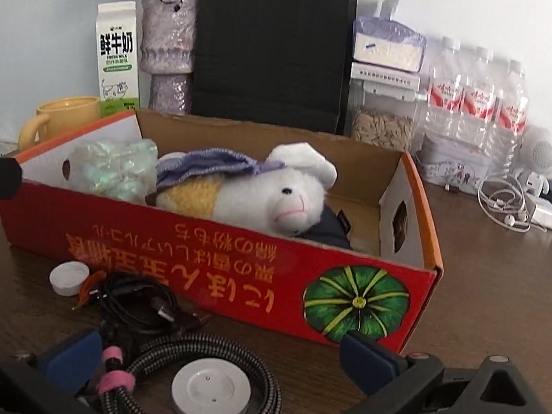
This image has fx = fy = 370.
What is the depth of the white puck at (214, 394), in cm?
18.3
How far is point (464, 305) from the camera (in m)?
0.246
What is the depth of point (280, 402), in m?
0.175
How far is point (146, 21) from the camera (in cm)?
54.8
